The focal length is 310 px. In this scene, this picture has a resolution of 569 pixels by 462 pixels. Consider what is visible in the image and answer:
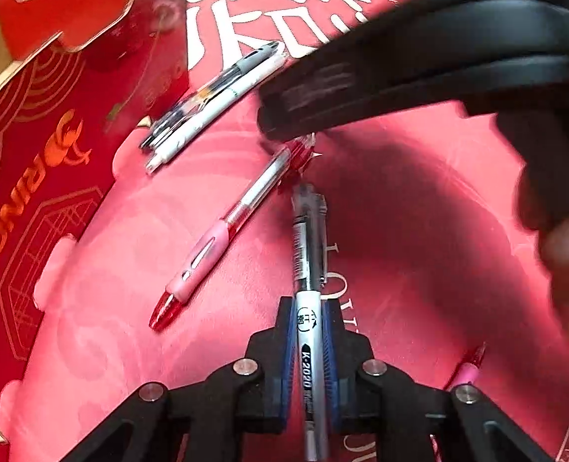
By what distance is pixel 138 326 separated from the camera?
11.6 centimetres

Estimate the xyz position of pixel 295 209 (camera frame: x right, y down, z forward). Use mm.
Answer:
(5, -10, 138)

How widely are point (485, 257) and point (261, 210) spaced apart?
135 mm

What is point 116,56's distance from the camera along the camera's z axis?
0.327ft

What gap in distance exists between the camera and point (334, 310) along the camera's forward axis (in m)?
0.112

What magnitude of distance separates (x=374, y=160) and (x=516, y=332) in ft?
0.453

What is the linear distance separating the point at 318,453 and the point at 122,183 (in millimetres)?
155

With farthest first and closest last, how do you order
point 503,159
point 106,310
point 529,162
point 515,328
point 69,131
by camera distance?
point 503,159 > point 515,328 > point 106,310 > point 69,131 > point 529,162

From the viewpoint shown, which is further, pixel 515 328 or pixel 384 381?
pixel 515 328

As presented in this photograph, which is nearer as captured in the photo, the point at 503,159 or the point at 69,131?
the point at 69,131

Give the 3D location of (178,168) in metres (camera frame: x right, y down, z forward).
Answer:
(-0.056, -0.033, 0.152)

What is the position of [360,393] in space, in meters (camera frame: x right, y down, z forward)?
(0.020, 0.044, 0.072)

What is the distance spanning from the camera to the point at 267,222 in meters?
0.146

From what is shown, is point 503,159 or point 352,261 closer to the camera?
point 352,261

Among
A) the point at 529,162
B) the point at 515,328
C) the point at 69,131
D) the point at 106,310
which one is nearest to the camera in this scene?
the point at 529,162

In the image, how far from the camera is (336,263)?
0.464 feet

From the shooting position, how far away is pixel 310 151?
166mm

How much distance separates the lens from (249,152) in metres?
0.163

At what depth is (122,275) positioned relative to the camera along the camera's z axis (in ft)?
0.406

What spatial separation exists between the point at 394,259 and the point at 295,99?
0.104 meters

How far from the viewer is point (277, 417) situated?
66 mm

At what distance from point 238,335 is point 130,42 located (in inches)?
5.36

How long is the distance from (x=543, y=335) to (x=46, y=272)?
28.8 cm
